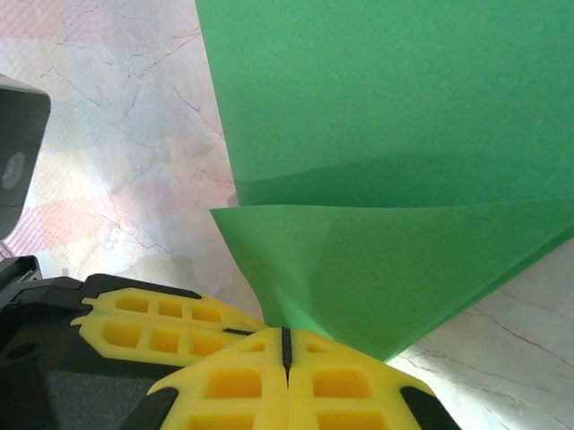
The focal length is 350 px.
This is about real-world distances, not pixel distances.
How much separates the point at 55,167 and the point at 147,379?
0.754 ft

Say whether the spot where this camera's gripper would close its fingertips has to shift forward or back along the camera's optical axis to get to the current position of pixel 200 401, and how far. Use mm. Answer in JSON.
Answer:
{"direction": "back", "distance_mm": 33}

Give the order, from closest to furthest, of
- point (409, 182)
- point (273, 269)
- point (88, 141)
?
1. point (409, 182)
2. point (273, 269)
3. point (88, 141)

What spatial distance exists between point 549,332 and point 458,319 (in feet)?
0.057

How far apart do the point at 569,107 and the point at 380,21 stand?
0.134ft

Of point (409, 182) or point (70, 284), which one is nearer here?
point (409, 182)

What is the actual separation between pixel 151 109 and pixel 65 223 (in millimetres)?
176

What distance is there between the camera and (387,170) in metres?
0.086

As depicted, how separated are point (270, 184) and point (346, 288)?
0.041 metres

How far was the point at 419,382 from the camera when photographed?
64mm

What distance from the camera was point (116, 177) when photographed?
190mm

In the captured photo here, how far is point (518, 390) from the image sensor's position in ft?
0.259

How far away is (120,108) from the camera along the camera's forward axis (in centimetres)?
16.7

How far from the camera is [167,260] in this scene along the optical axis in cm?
17.6

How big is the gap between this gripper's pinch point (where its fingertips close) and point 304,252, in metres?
0.026

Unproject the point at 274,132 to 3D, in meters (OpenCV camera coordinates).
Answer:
(-0.002, -0.025, 0.107)

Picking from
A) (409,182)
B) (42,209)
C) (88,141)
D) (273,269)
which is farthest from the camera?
(42,209)

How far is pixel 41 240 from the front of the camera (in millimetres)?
344

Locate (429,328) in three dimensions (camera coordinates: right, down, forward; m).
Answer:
(0.035, 0.027, 0.084)

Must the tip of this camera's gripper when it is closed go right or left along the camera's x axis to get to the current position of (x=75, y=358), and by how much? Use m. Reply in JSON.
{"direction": "left", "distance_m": 0.051}

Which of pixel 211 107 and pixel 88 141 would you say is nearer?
pixel 211 107

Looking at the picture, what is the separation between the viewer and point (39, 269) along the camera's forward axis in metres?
0.144

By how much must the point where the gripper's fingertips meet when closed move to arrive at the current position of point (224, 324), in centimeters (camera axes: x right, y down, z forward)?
(-2.1, 0.1, 2.4)

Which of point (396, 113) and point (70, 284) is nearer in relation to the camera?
point (396, 113)

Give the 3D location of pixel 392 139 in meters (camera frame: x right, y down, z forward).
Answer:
(0.026, -0.018, 0.083)

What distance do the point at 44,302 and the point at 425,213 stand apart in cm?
10.4

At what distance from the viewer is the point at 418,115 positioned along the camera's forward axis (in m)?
0.078
